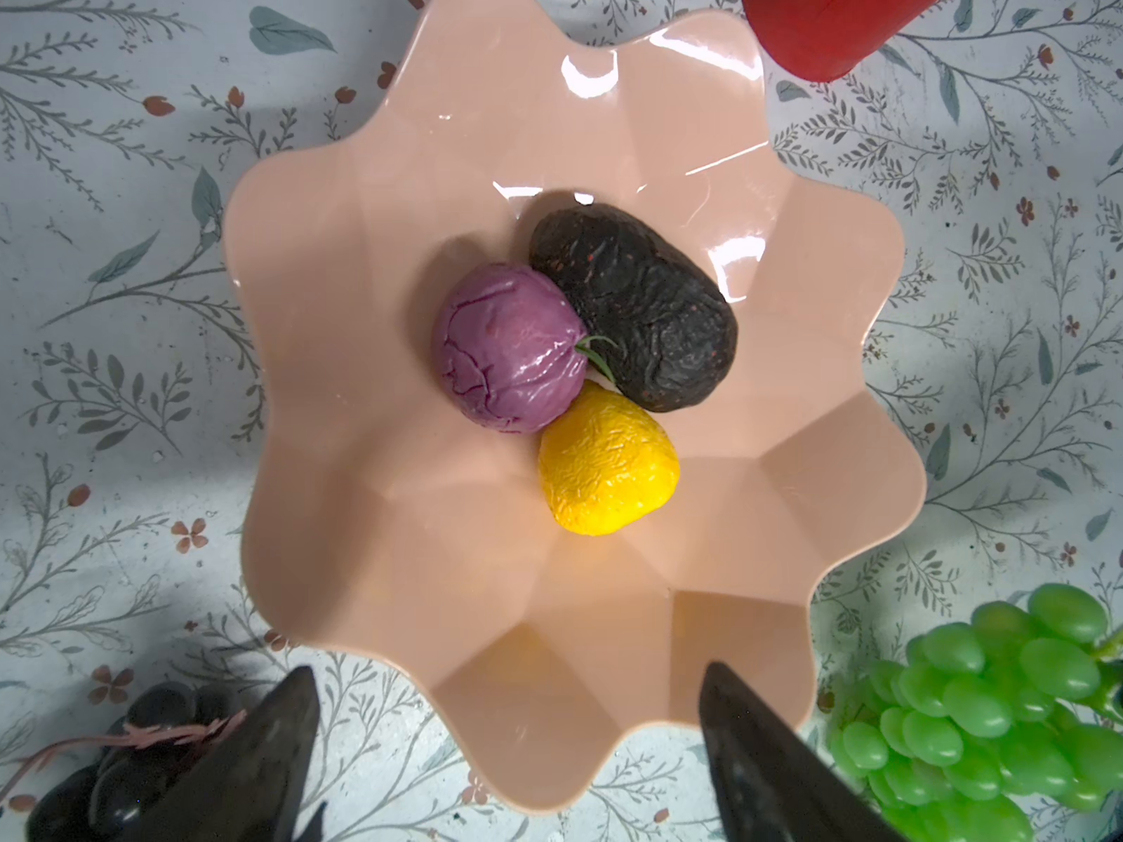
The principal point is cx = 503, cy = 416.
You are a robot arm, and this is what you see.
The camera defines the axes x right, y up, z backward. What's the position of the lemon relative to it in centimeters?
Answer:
[3.5, -1.0, -16.6]
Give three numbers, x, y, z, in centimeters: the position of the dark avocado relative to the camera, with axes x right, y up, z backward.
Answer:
[4.9, 4.0, -16.7]
